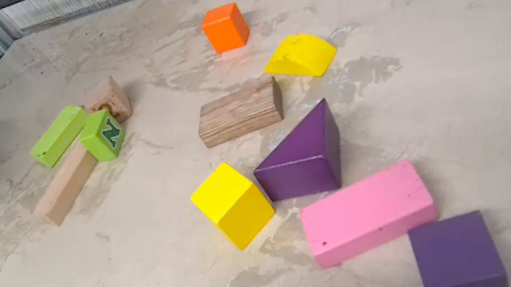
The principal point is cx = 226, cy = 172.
Taking the camera as the origin, where is the purple wedge? Express it as x, y, z in millimetres along x right, y down, z forward.
(42, -6, 235)
What is the 3D position of the pink bar relative to the camera, given as x, y, z in millimetres with axes x right, y down, z forward?
(69, 19, 216)
